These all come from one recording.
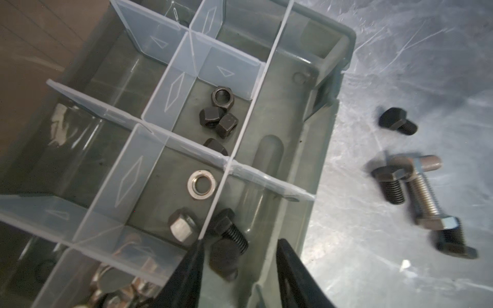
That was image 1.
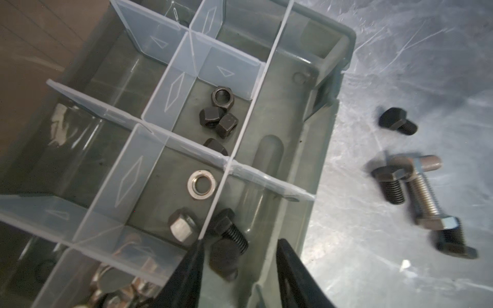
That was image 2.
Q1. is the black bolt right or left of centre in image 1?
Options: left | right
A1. right

